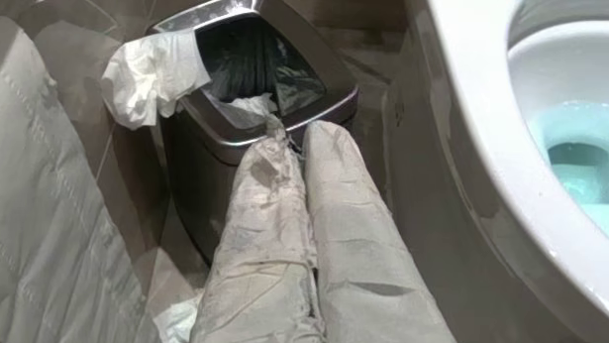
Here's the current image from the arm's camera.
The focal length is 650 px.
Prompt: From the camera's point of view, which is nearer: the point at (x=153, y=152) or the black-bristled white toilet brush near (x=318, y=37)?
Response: Not in view

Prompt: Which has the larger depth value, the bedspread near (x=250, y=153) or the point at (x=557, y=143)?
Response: Bedspread not visible

